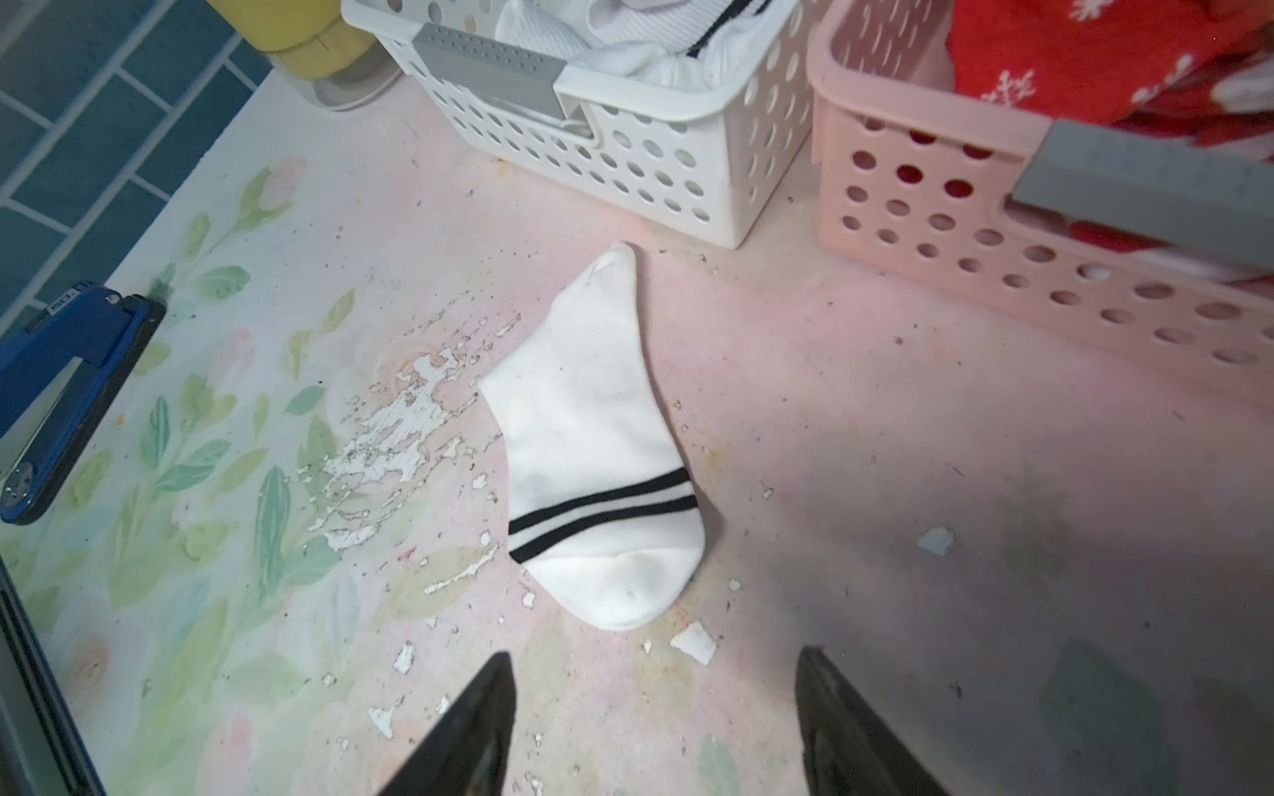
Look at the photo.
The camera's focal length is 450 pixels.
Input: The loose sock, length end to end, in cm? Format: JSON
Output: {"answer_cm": 14.1}
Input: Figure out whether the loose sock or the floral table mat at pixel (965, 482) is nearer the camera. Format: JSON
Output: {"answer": "floral table mat"}
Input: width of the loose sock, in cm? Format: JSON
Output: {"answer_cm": 7.8}
